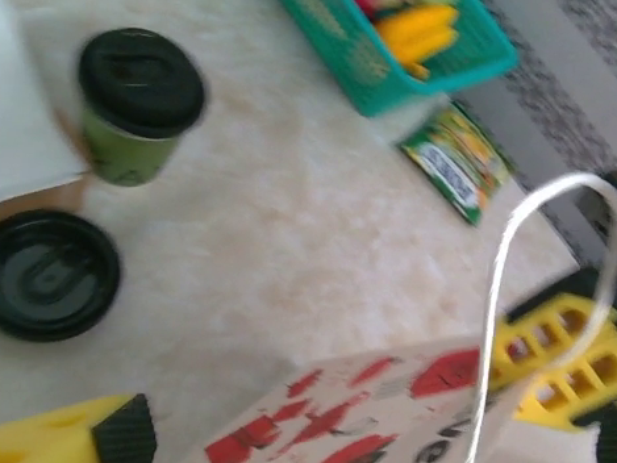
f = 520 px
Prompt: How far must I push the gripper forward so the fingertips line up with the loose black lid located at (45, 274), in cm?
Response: About 23.9 centimetres

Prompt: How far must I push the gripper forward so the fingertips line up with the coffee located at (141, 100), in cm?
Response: About 27.4 centimetres

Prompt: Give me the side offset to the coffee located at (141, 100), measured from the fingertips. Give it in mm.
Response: Left 155 millimetres

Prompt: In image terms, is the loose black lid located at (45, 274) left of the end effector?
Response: Yes

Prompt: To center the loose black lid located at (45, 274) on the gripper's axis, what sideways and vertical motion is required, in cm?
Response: Left 23.1 centimetres, then down 11.0 centimetres

